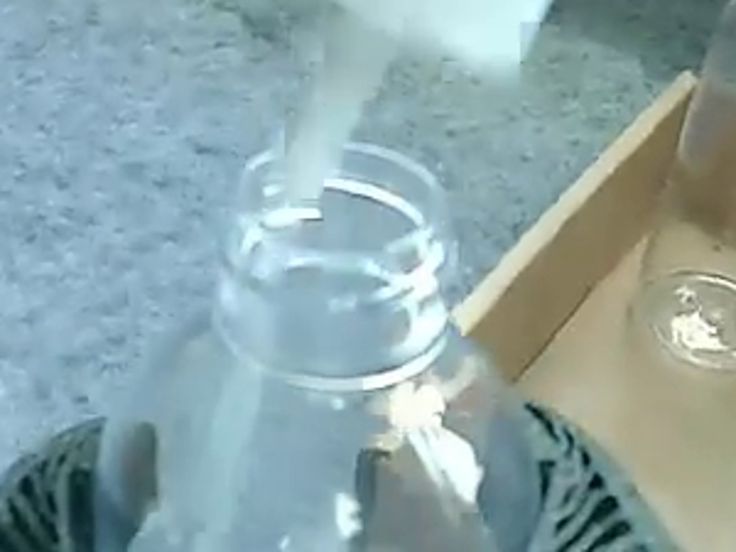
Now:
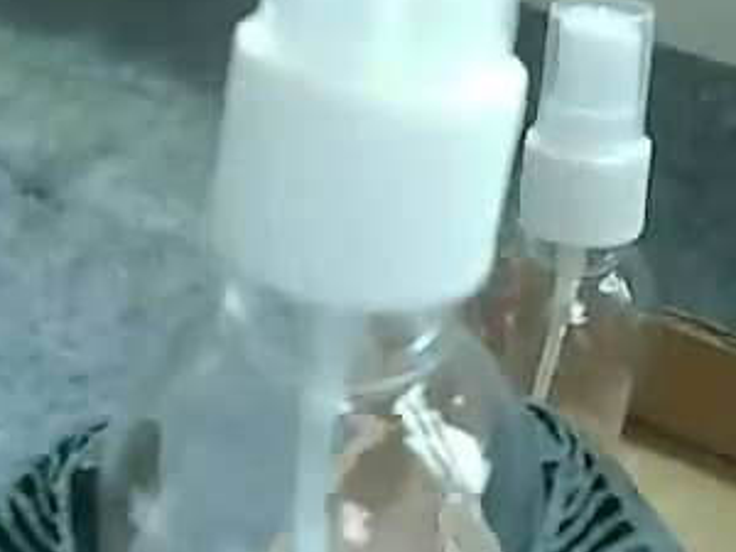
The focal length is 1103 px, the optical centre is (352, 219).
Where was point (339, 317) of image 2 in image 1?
moved
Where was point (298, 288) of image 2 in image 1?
moved
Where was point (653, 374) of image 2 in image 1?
out of view
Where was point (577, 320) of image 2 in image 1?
out of view
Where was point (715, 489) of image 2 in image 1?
out of view
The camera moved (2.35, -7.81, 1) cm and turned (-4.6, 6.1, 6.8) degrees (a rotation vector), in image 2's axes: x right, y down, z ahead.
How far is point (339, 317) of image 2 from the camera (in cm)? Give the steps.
In image 1: it moved, so can't triangulate
Depth: about 9.1 cm
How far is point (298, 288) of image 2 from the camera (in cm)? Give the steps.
In image 1: it moved, so can't triangulate
Depth: about 9.0 cm
